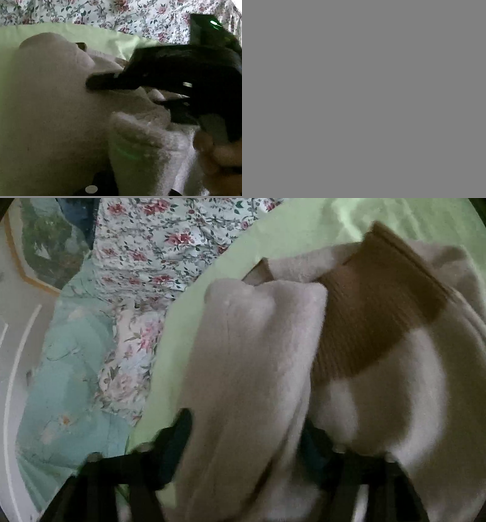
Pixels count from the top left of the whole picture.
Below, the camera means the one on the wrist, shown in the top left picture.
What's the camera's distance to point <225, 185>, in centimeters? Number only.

8.3

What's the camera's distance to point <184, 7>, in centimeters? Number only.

48.1

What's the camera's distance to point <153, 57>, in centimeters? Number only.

10.2

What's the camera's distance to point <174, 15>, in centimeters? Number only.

48.4

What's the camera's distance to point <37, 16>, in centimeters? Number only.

33.9

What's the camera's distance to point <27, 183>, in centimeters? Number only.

9.6

